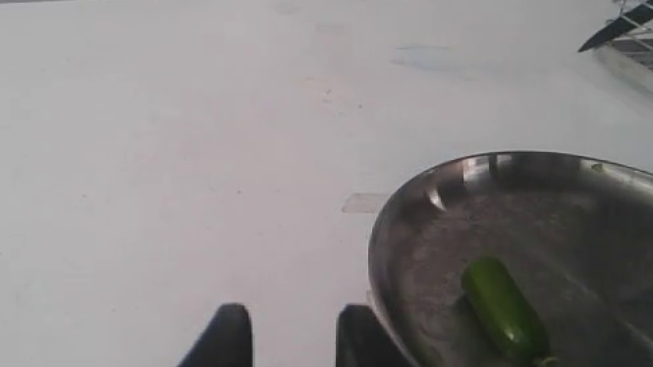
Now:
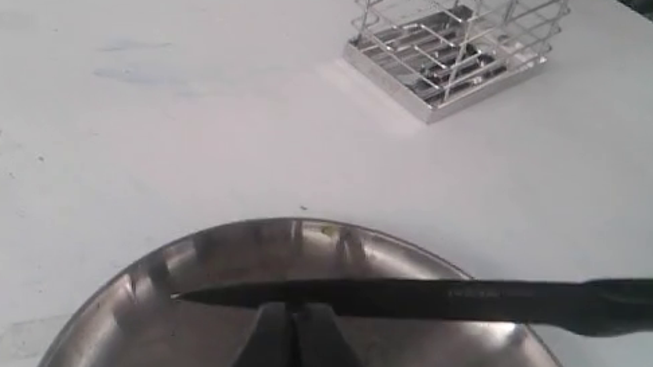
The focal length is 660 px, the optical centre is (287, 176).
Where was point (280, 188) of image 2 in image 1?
[551, 143]
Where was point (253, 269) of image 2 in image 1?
[533, 186]
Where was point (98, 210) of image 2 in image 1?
[405, 139]
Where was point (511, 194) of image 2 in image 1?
out of view
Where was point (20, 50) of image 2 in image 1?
[336, 45]
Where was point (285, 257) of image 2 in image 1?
[561, 182]
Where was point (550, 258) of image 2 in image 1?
out of view
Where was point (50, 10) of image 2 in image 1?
[354, 23]
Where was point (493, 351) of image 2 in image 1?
out of view
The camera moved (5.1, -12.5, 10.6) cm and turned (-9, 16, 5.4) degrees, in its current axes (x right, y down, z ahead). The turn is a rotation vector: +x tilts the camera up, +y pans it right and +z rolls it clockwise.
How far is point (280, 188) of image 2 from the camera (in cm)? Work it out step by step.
Match in image 1: (551, 143)
Lens distortion: small
Without the rotation = (551, 143) rotated by (9, -16, -5.4) degrees = (349, 27)
Shift in y = 27 − 188 = -161 px
Pixels from centre = 27 − 176 = -149 px
Depth = (focal length × move down − pixels from centre × move ahead) / shift = (660 × (-12.5) − (-149) × 10.6) / (-161) = (-8250 − (-1579.4)) / (-161) = -6670.6 / (-161) = 41.4 cm
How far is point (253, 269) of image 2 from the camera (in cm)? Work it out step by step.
Match in image 1: (533, 186)
Lens distortion: small
Without the rotation = (533, 186) rotated by (9, -16, -5.4) degrees = (335, 70)
Shift in y = 70 − 269 = -199 px
Pixels from centre = 70 − 176 = -106 px
Depth = (focal length × move down − pixels from centre × move ahead) / shift = (660 × (-12.5) − (-106) × 10.6) / (-199) = (-8250 − (-1123.6)) / (-199) = -7126.4 / (-199) = 35.8 cm
